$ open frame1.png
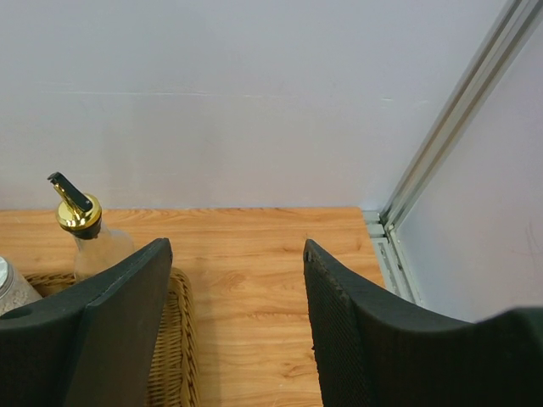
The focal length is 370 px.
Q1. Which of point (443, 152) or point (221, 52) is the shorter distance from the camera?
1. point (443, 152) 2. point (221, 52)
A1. 2.

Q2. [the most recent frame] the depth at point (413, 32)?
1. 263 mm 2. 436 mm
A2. 2.

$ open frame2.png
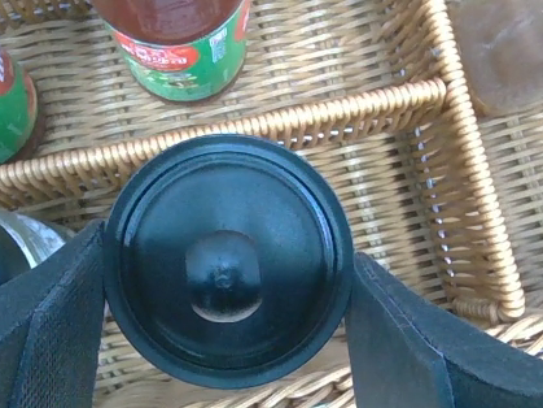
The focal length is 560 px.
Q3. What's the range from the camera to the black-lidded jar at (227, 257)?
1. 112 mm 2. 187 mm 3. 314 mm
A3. 1.

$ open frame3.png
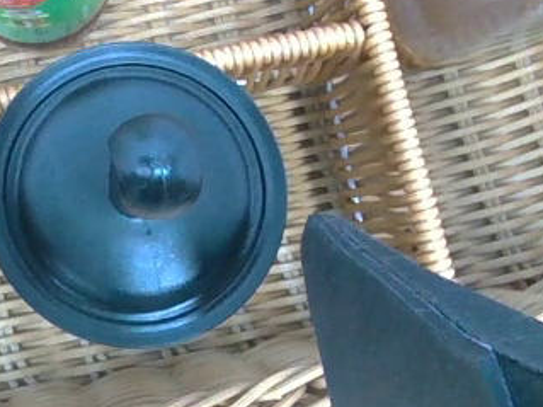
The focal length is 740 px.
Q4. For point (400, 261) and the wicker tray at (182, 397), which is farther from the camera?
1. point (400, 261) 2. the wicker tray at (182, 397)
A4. 2.

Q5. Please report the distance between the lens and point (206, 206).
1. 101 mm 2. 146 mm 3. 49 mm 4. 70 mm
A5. 2.

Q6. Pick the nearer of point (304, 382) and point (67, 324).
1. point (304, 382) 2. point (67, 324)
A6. 2.

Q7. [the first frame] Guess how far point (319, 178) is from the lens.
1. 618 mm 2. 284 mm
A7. 1.

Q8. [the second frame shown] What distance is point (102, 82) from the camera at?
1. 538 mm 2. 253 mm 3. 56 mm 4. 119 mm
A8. 2.

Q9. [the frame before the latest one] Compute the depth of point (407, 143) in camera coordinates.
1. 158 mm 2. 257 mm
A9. 2.

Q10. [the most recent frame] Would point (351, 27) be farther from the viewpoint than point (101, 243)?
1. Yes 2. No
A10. 1.

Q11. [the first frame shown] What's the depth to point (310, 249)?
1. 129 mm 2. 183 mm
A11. 1.

